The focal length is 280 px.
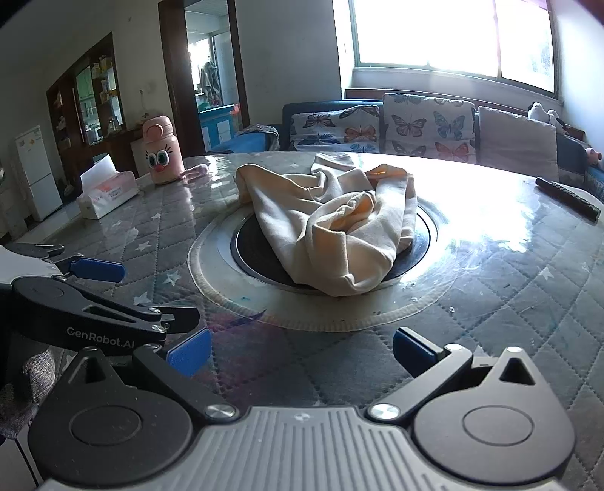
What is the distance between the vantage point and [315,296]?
235 millimetres

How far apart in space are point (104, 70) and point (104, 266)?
387.2 cm

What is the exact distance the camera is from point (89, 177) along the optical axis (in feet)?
1.437

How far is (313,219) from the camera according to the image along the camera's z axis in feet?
0.833

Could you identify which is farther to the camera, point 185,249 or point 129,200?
point 129,200

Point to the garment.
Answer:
(332, 226)

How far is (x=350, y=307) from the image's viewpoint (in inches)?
8.69

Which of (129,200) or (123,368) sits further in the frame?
(129,200)

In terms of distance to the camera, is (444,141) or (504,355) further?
(444,141)

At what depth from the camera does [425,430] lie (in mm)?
47

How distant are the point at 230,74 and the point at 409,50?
2.789 meters

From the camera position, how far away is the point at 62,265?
0.544ft

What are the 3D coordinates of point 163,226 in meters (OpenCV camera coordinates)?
(-0.208, -0.054, 0.383)

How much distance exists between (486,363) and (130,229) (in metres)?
0.474

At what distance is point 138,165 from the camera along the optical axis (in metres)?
2.822

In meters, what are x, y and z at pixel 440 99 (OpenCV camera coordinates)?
(0.866, -1.019, 1.386)

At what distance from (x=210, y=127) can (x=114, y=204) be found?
3.119 metres

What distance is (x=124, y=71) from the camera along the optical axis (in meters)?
2.120
